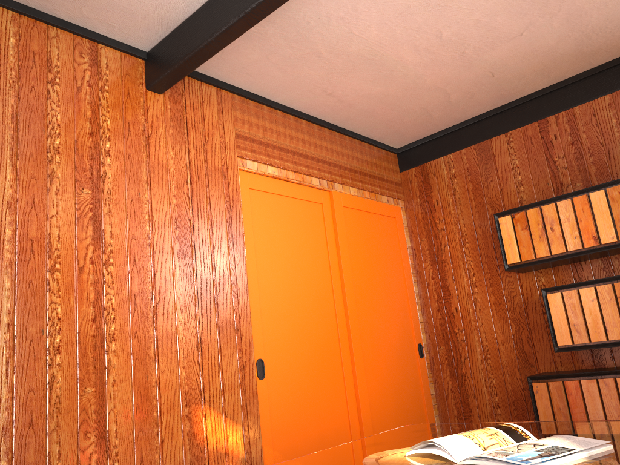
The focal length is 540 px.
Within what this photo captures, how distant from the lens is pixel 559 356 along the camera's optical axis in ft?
11.5

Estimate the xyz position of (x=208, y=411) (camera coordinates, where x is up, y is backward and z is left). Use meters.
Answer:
(-0.85, -2.56, 0.48)

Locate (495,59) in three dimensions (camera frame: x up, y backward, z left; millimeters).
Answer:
(1053, -3271, -1130)

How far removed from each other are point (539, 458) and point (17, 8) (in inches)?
101

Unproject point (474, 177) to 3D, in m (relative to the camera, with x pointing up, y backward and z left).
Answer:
(0.42, -4.03, -1.23)

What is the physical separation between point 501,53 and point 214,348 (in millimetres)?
2369

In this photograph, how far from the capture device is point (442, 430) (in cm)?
189

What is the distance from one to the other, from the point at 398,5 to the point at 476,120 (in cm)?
163

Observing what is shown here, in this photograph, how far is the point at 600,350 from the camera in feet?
10.9

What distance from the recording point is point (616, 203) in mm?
3075

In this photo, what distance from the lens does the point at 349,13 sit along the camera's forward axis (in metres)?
2.67

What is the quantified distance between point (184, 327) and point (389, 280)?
6.12 ft

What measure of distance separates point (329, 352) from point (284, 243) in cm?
74

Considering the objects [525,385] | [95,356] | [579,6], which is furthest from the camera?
[525,385]

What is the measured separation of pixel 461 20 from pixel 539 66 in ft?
2.89

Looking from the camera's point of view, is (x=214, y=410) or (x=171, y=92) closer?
(x=214, y=410)

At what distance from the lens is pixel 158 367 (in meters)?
2.42

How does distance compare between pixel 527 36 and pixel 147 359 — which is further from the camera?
pixel 527 36

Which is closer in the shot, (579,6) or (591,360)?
(579,6)

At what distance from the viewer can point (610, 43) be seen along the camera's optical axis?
324 cm

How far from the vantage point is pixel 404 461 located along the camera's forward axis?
1.43m

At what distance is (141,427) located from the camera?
2.29 m

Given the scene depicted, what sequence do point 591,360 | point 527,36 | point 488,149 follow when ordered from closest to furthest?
1. point 527,36
2. point 591,360
3. point 488,149
